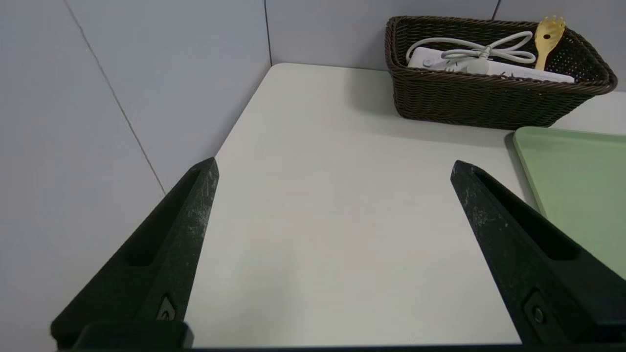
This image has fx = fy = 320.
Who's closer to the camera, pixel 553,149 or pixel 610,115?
Pixel 553,149.
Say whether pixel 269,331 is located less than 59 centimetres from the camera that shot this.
Yes.
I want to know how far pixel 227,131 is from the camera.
52 centimetres.
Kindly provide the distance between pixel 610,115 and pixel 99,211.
74 centimetres.
